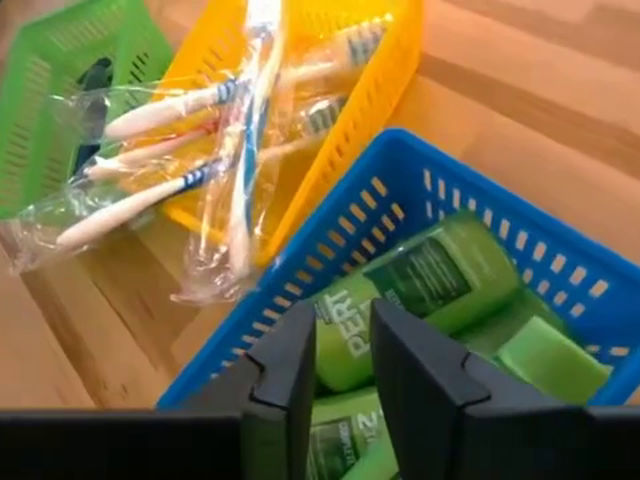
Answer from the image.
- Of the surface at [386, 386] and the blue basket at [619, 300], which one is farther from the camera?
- The blue basket at [619, 300]
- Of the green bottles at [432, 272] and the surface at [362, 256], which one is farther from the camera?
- The surface at [362, 256]
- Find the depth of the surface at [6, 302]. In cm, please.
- Around 31.3 cm
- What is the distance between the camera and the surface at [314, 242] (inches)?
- Around 6.8 in
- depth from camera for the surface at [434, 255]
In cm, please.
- Around 15.3 cm
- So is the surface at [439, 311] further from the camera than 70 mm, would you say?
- Yes
